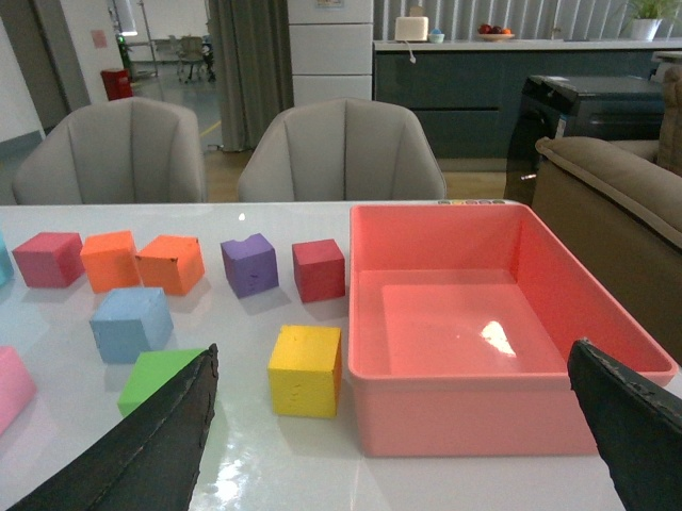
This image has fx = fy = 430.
1. How far is the point at (109, 435) from me, looking through this camera (centimetres)?
7.1 cm
2. Depth check: is the point at (607, 409) in front of the point at (175, 299) from the camera's point of view? Yes or no?
yes
3. the depth at the yellow cube (centimetres)?
37.5 cm
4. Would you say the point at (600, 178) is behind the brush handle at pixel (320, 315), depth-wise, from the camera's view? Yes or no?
no brush handle in view
